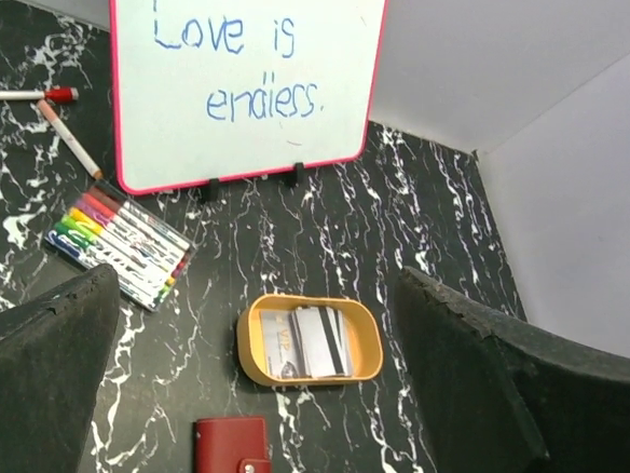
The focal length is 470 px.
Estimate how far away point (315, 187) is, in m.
0.743
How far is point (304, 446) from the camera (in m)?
0.538
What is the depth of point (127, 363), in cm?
48.9
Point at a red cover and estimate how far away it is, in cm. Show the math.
Location: (232, 450)
Opposite edges: (195, 444), (266, 444)
Size in pixels = 266 − 195 = 71 px
Actual size ≈ 7.7 cm
Distance = focal length × actual size ÷ size in pixels = 470 × 7.7 ÷ 71 = 51.0 cm
